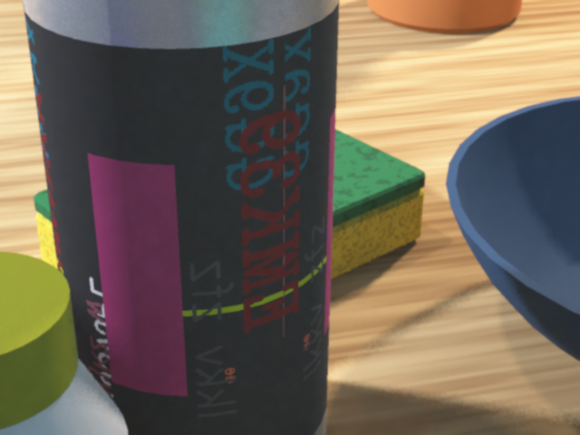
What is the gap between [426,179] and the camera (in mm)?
399

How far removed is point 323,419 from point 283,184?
78 mm

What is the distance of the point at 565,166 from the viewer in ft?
1.16

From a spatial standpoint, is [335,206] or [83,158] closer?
[83,158]

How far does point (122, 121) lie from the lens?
188 millimetres

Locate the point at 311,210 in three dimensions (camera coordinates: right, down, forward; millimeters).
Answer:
(5, -1, 212)

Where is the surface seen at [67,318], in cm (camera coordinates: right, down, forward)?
(-3.4, 1.5, 15.1)

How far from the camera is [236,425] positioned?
22.5cm

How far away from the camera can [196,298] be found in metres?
0.21

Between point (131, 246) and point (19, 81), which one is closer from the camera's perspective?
point (131, 246)

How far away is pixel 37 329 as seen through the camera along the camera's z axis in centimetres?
14.5

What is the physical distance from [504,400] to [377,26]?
0.32 metres

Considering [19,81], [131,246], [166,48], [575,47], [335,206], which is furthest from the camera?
[575,47]

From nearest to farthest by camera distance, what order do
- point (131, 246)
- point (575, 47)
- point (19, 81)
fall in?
point (131, 246)
point (19, 81)
point (575, 47)

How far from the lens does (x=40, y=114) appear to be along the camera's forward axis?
206 mm

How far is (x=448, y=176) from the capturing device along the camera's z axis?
0.993 ft

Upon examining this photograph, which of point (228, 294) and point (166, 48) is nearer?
point (166, 48)

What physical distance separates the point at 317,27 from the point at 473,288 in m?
0.16

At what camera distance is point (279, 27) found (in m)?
0.18

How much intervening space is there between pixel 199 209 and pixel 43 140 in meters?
0.04

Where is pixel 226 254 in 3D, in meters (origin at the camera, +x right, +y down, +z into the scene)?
(-0.013, 0.007, 0.203)

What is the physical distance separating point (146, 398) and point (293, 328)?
0.04 metres

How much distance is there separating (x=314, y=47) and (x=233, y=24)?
21 millimetres
